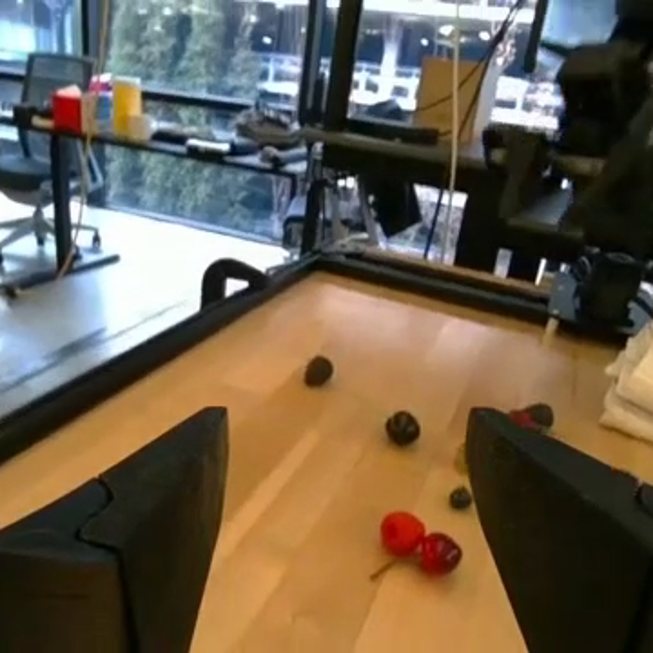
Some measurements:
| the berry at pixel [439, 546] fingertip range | 24.0 centimeters |
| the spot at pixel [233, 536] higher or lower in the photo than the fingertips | lower |
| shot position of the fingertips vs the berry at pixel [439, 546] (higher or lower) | higher |
